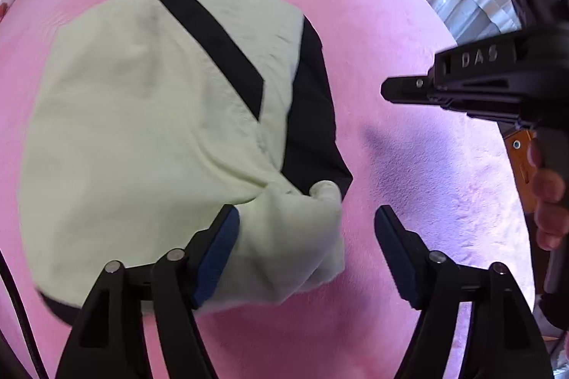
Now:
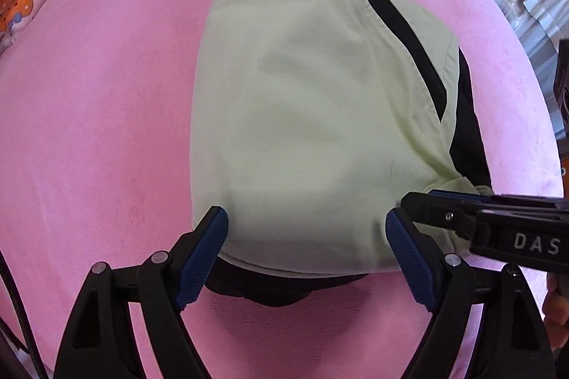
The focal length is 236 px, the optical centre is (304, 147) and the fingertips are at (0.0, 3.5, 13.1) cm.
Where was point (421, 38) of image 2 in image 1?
[234, 25]
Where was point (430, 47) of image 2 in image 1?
[250, 33]
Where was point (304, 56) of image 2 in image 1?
[73, 91]
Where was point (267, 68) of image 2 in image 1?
[39, 114]
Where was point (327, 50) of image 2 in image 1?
[101, 76]
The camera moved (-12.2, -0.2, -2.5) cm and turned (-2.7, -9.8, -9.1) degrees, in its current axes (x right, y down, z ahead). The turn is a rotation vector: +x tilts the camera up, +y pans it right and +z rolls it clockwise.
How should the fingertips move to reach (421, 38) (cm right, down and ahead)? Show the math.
Same point in image 1: (234, 25)
Lens distortion: too large to triangulate
Depth by eye ≈ 18.6 cm
Right of the camera ≈ 11.1 cm
Down from the camera ≈ -10.4 cm
Offset = (right, down, depth) − fingertips = (11.1, -10.4, 18.6) − (0.0, 3.5, 13.1) = (11.1, -13.9, 5.5) cm
Would closing now pinch that exact spot? no
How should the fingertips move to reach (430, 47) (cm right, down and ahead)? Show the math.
Same point in image 1: (250, 33)
Lens distortion: too large to triangulate
Depth by eye ≈ 18.8 cm
Right of the camera ≈ 12.1 cm
Down from the camera ≈ -9.6 cm
Offset = (right, down, depth) − fingertips = (12.1, -9.6, 18.8) − (0.0, 3.5, 13.1) = (12.1, -13.1, 5.7) cm
Would closing now pinch that exact spot? no
